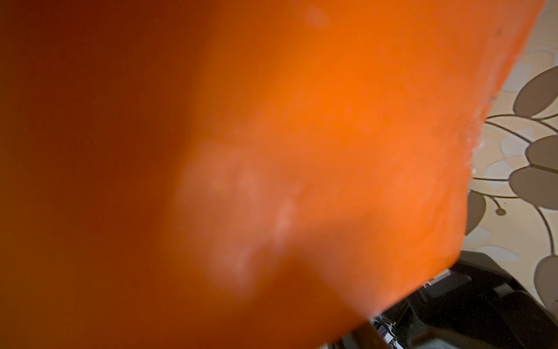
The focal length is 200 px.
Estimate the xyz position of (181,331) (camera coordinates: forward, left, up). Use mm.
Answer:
(50, 25, -38)

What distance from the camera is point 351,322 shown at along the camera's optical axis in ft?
0.22

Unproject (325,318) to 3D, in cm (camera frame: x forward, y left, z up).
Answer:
(5.6, -1.4, -3.9)

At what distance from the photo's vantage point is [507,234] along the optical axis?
47.1cm

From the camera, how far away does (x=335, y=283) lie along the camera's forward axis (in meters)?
0.06

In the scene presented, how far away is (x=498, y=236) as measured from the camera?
48.1 cm

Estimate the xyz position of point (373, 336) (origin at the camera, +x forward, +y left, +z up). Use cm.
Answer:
(5.9, -2.9, -4.6)

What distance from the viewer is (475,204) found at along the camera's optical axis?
513 millimetres

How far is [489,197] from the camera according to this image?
49.3cm

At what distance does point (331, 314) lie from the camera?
7.8cm

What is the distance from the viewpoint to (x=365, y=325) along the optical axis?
0.206 feet

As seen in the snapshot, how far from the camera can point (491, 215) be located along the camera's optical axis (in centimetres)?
49.1
